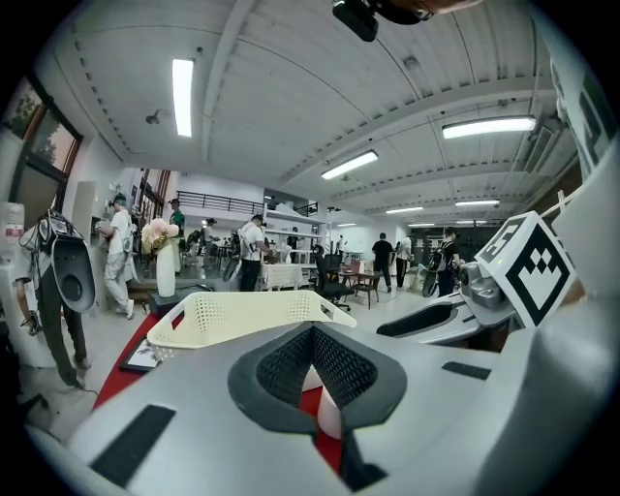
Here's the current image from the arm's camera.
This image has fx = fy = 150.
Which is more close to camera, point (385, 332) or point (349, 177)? point (385, 332)
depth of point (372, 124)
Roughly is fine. 5 ft
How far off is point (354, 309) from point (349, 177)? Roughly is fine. 8 ft
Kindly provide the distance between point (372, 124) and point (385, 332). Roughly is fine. 8 ft
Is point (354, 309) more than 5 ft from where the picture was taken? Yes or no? yes
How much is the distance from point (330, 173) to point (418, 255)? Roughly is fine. 16 ft
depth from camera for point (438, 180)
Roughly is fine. 9 ft
